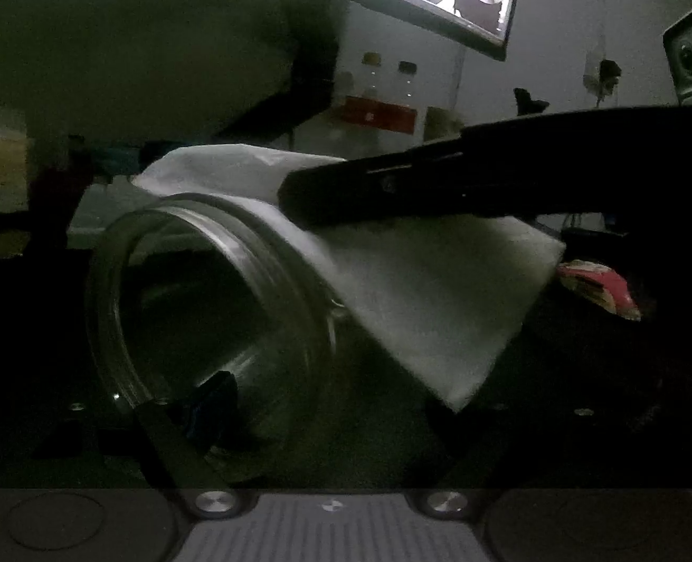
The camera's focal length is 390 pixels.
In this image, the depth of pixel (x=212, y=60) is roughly 17.7 inches.
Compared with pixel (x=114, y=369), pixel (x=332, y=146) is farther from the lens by 17.1 inches.
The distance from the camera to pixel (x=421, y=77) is 22.0 inches.
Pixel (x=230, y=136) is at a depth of 20.0 inches.
